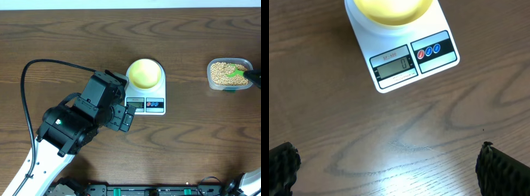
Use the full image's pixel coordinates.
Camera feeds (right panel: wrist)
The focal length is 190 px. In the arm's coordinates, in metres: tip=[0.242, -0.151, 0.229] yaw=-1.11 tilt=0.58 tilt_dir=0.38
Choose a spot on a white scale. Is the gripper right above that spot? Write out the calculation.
White scale: at (403, 64)
Going straight down, the gripper lands at: (382, 124)
Offset right in the picture: about 0.033 m
Offset up in the picture: about 0.100 m
Picture right, in the arm's axes = (cos(yaw), sin(yaw)) = (cos(-1.11), sin(-1.11)) = (0.445, -0.896)
Picture up, in the arm's axes = (-sin(yaw), cos(yaw)) = (0.896, 0.445)
Move = offset right * picture right + offset up * picture up = 0.033 * (0.445, -0.896) + 0.100 * (0.896, 0.445) = (0.104, 0.015) m
Goal = tip + move = (0.242, -0.151) + (0.104, 0.015) = (0.346, -0.136) m
Length of the move = sqrt(0.104^2 + 0.015^2) = 0.105 m
Lined up (within 0.02 m)? 0.105 >= 0.02, so no
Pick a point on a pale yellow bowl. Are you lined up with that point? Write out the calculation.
Pale yellow bowl: at (391, 2)
Going straight down, the gripper lands at: (382, 124)
Offset right in the picture: about 0.012 m
Offset up in the picture: about 0.193 m
Picture right, in the arm's axes = (cos(yaw), sin(yaw)) = (cos(-1.11), sin(-1.11)) = (0.445, -0.896)
Picture up, in the arm's axes = (-sin(yaw), cos(yaw)) = (0.896, 0.445)
Move = offset right * picture right + offset up * picture up = 0.012 * (0.445, -0.896) + 0.193 * (0.896, 0.445) = (0.178, 0.075) m
Goal = tip + move = (0.242, -0.151) + (0.178, 0.075) = (0.420, -0.076) m
Length of the move = sqrt(0.178^2 + 0.075^2) = 0.193 m
Lined up (within 0.02 m)? 0.193 >= 0.02, so no
